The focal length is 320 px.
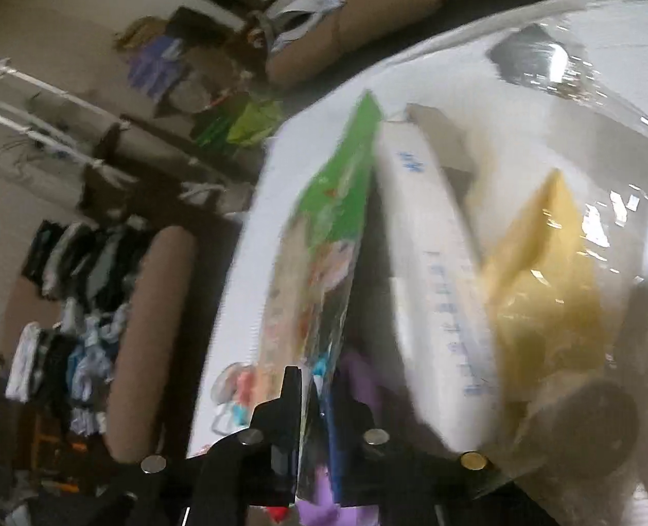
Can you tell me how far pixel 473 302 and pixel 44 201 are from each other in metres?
1.618

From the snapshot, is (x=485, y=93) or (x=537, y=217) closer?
(x=537, y=217)

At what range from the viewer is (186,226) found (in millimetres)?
871

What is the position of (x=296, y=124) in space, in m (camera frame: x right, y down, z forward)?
(-0.041, -0.223, 0.478)

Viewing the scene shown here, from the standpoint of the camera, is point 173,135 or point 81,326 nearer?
point 81,326

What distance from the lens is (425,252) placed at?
0.121 metres

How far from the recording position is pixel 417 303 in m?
0.119

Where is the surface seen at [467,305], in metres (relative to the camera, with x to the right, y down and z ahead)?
(0.050, 0.014, 0.103)

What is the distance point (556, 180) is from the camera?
78 mm

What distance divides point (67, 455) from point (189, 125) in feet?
5.430

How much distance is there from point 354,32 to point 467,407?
901 millimetres

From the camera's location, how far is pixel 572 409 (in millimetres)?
65

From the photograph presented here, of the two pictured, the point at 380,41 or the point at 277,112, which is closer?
the point at 380,41

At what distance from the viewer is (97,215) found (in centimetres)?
115.1

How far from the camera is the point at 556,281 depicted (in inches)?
3.13

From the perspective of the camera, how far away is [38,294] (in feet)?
2.792

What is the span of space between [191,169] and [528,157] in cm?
133.5

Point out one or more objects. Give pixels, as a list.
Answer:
- packet [331,237]
- clear bag [573,257]
